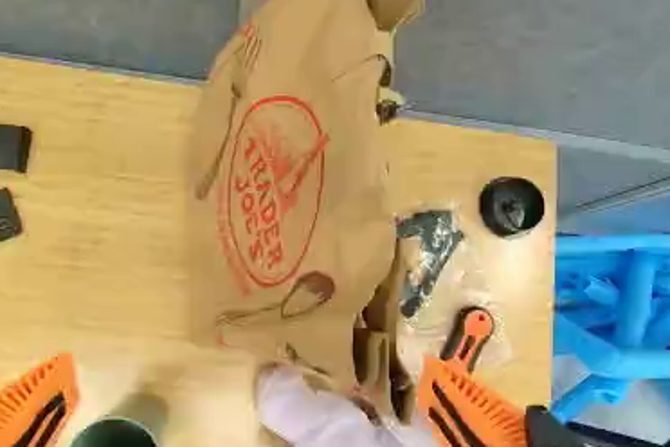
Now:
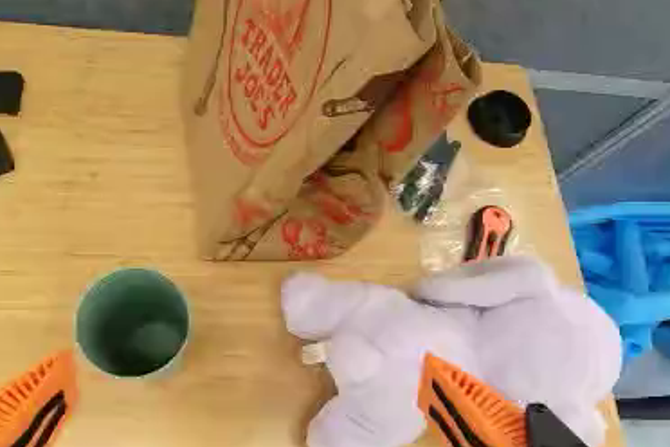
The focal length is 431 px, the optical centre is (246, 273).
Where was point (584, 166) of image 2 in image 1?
[613, 207]
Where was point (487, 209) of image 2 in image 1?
[472, 312]
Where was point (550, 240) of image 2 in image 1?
[529, 346]
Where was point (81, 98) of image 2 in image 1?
[88, 155]
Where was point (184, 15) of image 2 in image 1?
[199, 60]
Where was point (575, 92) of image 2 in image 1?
[612, 154]
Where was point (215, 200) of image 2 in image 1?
[206, 296]
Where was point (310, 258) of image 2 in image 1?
hidden
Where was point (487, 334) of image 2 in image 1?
out of view
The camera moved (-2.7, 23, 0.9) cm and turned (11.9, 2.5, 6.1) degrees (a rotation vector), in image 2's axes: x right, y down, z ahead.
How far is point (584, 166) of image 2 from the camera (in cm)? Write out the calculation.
Match in image 1: (613, 207)
Lens distortion: small
Corrected for the turn = (613, 207) rotated by (-11.9, -2.5, -6.1) degrees = (572, 262)
Shift in y = 262 − 166 = 96 px
Pixels from centre = 262 − 273 = -11 px
Depth = (focal length × move down − pixels from centre × move ahead) / shift = (431 × 23 − (-11) × 0.9) / 96 = (9913 − (-9.9)) / 96 = 9922.9 / 96 = 103.4 cm
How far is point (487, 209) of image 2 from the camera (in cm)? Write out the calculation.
Match in image 1: (472, 312)
Lens distortion: small
Corrected for the turn = (472, 312) rotated by (-11.9, -2.5, -6.1) degrees = (464, 379)
Shift in y = 379 − 209 = 170 px
Pixels from centre = 379 − 273 = 106 px
Depth = (focal length × move down − pixels from centre × move ahead) / shift = (431 × 23 − 106 × 0.9) / 170 = (9913 − 95.4) / 170 = 9817.6 / 170 = 57.8 cm
